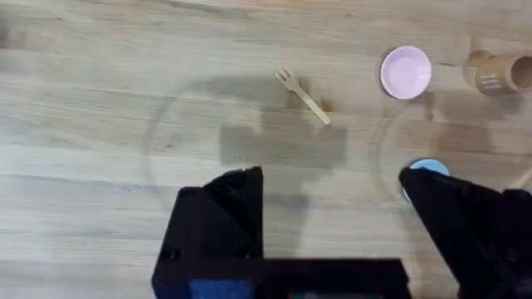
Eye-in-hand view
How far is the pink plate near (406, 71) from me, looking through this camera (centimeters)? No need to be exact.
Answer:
Estimated at 47 centimeters.
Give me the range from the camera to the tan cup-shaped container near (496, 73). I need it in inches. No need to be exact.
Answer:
The camera is 17 inches from the tan cup-shaped container near (496, 73).
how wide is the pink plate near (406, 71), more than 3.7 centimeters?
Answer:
Yep.
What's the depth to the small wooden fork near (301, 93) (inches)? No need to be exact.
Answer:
Looks like 18 inches.
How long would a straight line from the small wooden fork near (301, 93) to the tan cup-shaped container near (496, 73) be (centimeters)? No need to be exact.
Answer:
It comes to 28 centimeters.
